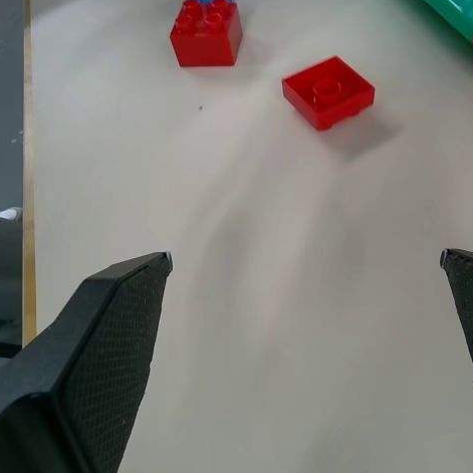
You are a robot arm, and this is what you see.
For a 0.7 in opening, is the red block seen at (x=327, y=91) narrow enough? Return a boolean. False
